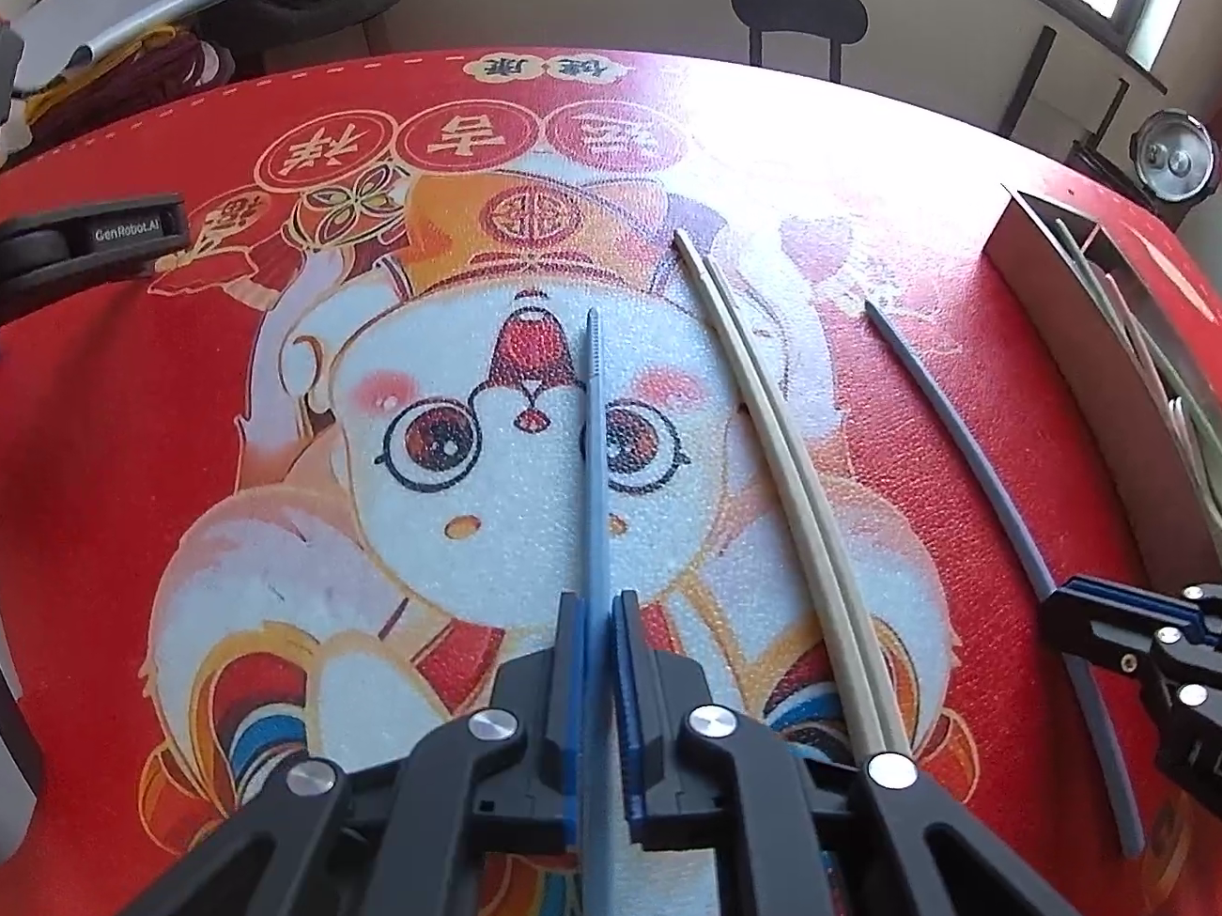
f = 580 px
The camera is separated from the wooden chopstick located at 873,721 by 11.8 cm.
